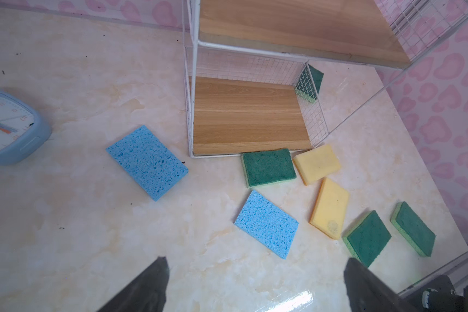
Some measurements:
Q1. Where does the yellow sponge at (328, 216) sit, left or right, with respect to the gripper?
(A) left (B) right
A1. (B)

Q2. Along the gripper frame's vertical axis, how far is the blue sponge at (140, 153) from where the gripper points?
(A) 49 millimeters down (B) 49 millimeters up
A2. (A)

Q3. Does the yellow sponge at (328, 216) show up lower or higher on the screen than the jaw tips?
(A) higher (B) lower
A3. (A)

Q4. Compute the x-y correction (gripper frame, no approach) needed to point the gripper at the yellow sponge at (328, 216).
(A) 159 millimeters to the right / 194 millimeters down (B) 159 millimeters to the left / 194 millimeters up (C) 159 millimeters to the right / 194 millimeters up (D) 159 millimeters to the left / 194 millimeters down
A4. (A)

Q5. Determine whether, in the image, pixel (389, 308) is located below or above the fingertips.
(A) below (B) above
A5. (A)

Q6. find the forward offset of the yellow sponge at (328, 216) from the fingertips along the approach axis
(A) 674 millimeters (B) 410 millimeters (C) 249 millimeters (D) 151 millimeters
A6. (C)

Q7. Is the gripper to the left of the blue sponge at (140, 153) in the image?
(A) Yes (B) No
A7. (B)

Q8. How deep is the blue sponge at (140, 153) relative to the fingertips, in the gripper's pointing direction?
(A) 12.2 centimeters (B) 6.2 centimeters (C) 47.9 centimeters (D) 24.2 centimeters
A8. (D)

